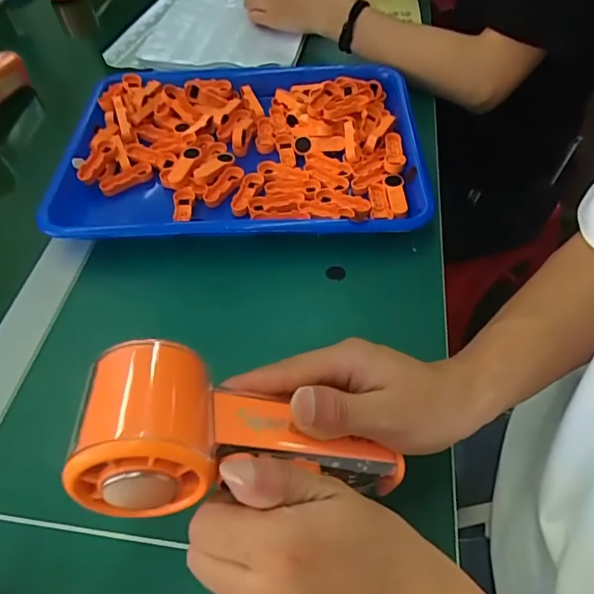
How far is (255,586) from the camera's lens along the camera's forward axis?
0.605 feet

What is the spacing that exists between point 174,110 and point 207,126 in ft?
0.124

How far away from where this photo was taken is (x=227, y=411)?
0.227 metres

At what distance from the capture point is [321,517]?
19.2 cm

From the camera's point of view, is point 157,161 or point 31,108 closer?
point 157,161

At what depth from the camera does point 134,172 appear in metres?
0.453

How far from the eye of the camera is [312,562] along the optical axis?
182 mm

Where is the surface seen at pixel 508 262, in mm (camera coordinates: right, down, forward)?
(371, -61, 859)

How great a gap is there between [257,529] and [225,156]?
0.362 metres

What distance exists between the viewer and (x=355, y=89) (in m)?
0.513

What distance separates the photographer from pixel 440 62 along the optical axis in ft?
1.671

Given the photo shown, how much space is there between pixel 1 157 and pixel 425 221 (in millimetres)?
460

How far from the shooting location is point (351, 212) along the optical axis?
420 millimetres

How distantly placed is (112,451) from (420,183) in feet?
1.106

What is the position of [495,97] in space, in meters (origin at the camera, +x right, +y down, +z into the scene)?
(0.208, -0.209, 0.510)

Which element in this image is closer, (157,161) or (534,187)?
(157,161)

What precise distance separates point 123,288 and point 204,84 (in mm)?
247

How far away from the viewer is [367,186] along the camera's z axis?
1.445 ft

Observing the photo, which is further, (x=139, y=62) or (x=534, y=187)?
(x=534, y=187)

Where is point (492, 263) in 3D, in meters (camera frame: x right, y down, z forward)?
(0.336, -0.058, 0.838)

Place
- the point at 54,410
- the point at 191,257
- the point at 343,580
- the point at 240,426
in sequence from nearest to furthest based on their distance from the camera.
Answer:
the point at 343,580
the point at 240,426
the point at 54,410
the point at 191,257

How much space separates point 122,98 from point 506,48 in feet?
1.256

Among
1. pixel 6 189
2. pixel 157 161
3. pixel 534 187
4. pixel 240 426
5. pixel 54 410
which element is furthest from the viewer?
pixel 534 187
